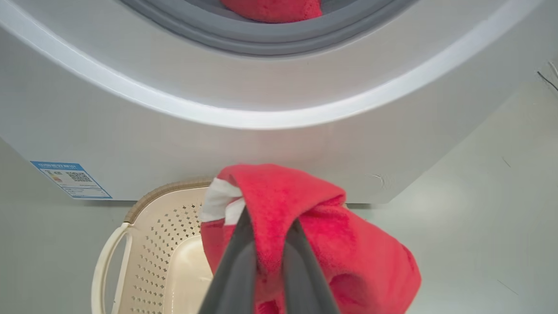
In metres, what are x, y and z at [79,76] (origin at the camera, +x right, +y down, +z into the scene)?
(-0.175, -0.071, 0.200)

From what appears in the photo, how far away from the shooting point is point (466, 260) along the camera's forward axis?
1.484ft

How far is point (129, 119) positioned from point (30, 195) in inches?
13.44

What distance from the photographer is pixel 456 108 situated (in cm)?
28.6

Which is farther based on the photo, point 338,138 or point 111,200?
point 111,200

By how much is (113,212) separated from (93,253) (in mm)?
72

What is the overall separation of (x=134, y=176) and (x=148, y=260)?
121 mm

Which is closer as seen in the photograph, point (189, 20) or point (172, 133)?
point (189, 20)

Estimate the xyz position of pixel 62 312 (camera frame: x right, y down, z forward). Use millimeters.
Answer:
(-313, 223, 296)

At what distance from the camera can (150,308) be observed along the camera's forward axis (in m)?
0.262

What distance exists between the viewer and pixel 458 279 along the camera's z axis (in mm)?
424

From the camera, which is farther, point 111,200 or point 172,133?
point 111,200

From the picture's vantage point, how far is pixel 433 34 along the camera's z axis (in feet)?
0.731

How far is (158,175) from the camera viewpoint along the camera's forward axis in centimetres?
33.3

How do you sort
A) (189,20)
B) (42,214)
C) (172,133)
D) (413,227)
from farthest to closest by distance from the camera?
(413,227) > (42,214) > (172,133) > (189,20)

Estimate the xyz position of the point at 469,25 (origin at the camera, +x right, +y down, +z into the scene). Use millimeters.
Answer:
(170, -117, 212)

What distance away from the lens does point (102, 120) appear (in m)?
0.241

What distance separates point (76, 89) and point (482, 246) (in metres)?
0.725

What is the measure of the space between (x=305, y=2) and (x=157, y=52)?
137mm

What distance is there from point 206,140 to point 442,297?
1.593 feet

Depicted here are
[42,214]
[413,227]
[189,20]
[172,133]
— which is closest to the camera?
[189,20]

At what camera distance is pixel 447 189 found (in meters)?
0.560

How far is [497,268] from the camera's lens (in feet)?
1.480
